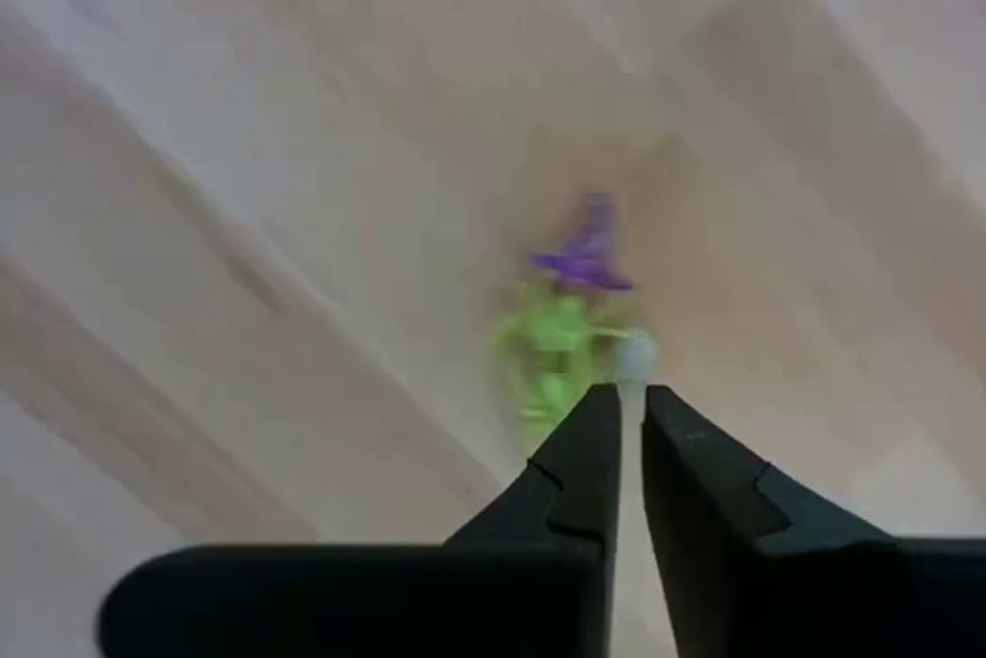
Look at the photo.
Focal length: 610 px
[request] Distance from the jaw tips to the purple witch hat along the approach axis?
[reply] 5 cm
[request] From the wrist camera view, is the purple witch hat on the gripper's left side? Reply YES or NO.
[reply] YES
